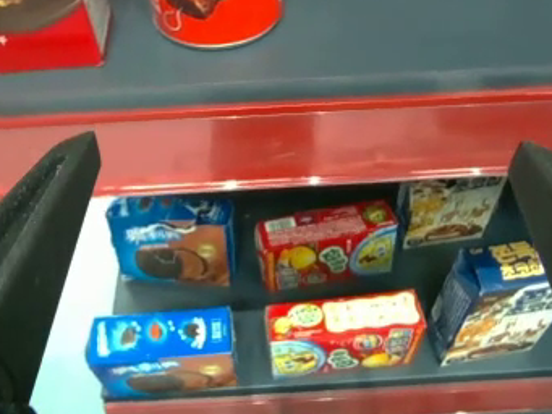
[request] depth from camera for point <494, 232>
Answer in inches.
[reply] It's about 25.6 in away.
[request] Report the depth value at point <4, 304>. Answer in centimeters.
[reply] I'd estimate 8.2 cm.
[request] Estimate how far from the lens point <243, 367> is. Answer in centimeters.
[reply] Depth: 55.1 cm.
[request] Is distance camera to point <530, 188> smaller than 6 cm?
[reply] No
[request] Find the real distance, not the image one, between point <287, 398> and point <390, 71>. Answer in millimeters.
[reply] My estimate is 401 mm.
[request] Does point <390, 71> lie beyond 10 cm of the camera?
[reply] Yes
